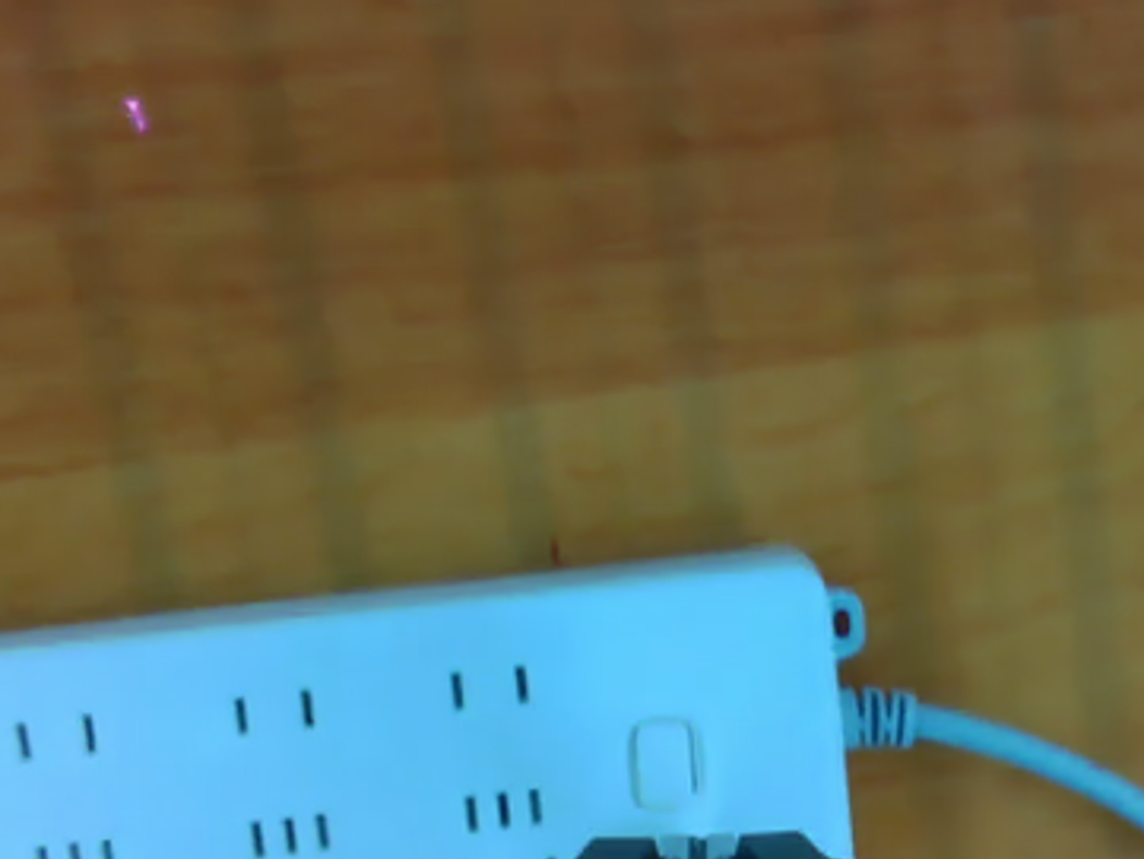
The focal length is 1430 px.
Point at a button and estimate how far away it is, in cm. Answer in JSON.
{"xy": [670, 759], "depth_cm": 28.4}
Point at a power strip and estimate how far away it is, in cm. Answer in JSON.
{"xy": [255, 775], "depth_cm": 28.0}
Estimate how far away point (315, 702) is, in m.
0.279
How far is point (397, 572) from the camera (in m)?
0.305
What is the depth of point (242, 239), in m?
0.294
